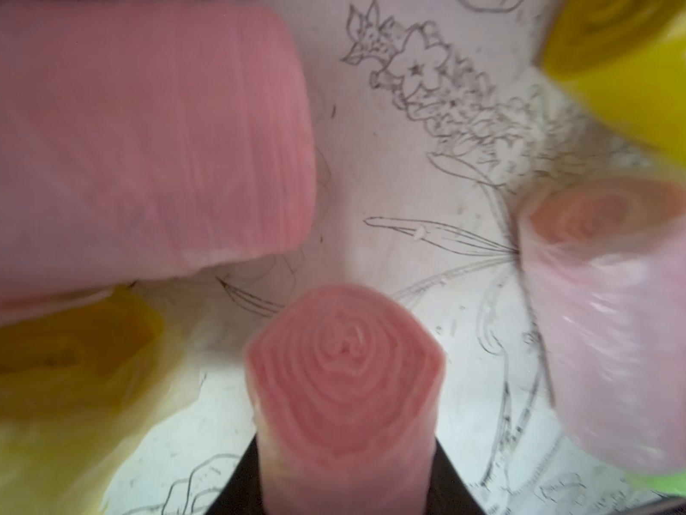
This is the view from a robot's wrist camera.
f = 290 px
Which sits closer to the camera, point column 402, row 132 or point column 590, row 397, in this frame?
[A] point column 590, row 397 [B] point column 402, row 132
B
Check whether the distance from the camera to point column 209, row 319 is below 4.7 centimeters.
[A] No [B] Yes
A
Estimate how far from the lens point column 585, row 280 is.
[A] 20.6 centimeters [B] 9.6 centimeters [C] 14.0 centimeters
B
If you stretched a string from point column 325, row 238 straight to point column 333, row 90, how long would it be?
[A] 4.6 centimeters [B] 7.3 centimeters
A
